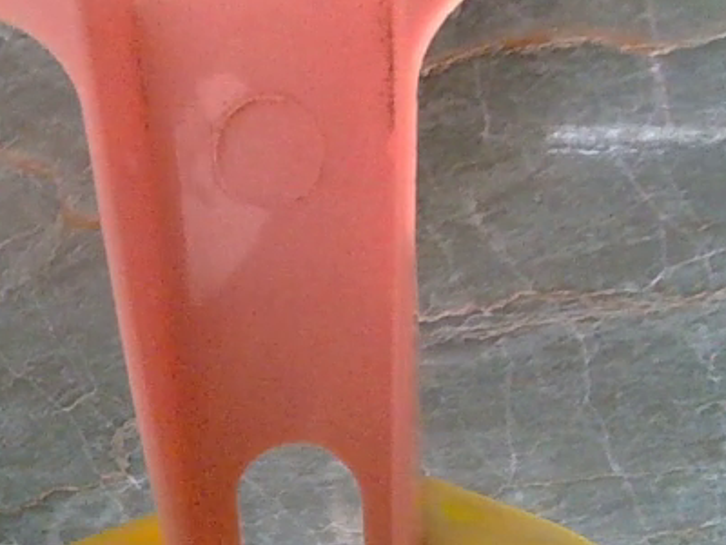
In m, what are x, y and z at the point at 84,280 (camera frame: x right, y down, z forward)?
(-0.048, 0.001, 0.119)

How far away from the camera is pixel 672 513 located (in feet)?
0.472

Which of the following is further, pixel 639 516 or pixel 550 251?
pixel 639 516

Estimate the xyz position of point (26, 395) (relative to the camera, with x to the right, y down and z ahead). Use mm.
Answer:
(-66, 24, 134)

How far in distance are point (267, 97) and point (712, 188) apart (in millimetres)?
74

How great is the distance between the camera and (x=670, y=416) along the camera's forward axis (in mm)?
130

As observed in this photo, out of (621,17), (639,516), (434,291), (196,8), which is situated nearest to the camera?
(196,8)

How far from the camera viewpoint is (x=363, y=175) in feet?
0.207

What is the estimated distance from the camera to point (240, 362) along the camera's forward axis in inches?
2.74

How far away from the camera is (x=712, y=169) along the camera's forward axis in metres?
0.105

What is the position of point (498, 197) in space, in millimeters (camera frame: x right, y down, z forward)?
(20, -11, 108)

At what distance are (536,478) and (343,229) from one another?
0.094m

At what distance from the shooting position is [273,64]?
60mm

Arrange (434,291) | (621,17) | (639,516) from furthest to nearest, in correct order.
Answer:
(639,516) → (434,291) → (621,17)

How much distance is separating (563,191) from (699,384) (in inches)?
1.77

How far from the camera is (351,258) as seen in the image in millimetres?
66

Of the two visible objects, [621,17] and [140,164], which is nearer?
[140,164]

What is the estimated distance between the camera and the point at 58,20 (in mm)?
52

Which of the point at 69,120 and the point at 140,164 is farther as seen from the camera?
the point at 69,120

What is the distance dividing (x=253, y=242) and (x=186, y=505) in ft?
0.090

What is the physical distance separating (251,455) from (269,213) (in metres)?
0.026

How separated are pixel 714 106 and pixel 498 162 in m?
0.029

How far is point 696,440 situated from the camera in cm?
13.3
